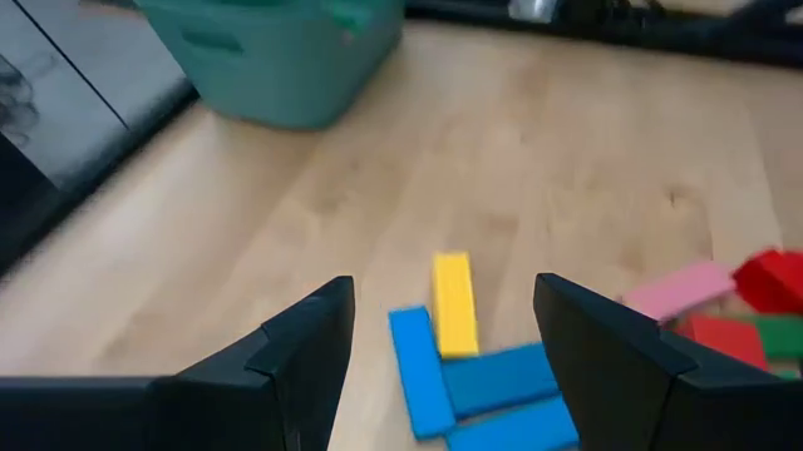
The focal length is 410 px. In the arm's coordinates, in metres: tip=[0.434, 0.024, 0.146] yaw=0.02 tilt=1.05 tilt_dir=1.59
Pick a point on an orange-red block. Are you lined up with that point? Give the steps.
Orange-red block: pixel (729, 336)
Spot straight below the gripper: (425, 433)
Error right in the image ≈ 0.147 m
Error up in the image ≈ 0.031 m
Image right, in the arm's axes = (cos(yaw), sin(yaw)) = (cos(0.02), sin(0.02)) = (1.000, 0.020)
Image up, in the arm's axes = (-sin(yaw), cos(yaw)) = (-0.020, 1.000)
Move = error right × image right + error up × image up = 0.147 × (1.000, 0.020) + 0.031 × (-0.020, 1.000) = (0.146, 0.034) m
Target = tip + move = (0.434, 0.024) + (0.146, 0.034) = (0.580, 0.058) m
Length of the move = √(0.146² + 0.034²) = 0.150 m
Lined up (within 0.02 m)? 0.150 ≥ 0.02, so no
